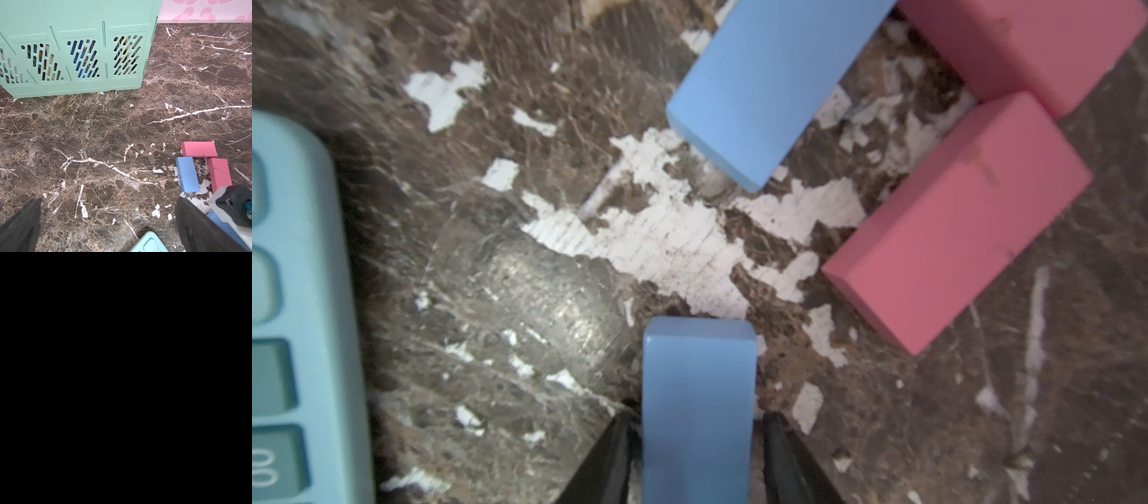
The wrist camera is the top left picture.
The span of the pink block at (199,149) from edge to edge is 3 centimeters.
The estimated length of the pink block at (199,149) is 7 centimeters.
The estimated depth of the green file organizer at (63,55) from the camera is 26 centimeters.
